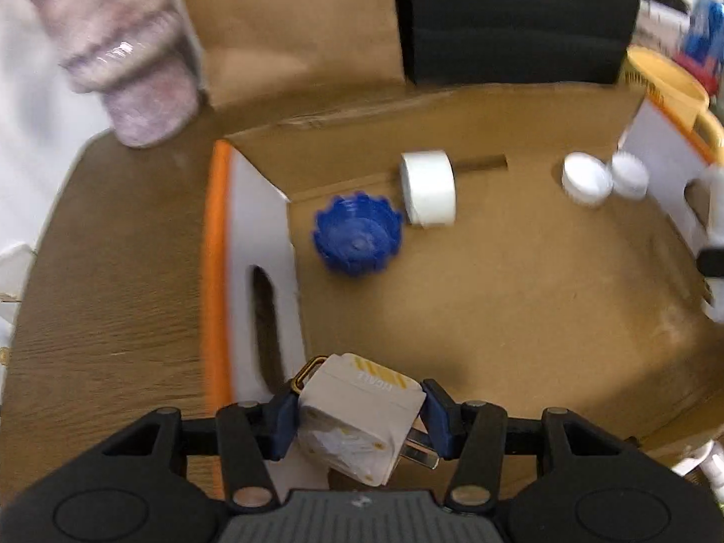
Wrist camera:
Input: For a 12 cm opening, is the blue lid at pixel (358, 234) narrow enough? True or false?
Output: True
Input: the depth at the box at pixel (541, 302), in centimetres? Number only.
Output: 21
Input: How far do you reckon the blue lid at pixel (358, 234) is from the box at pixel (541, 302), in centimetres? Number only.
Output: 12
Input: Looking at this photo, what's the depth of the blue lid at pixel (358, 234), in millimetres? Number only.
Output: 217
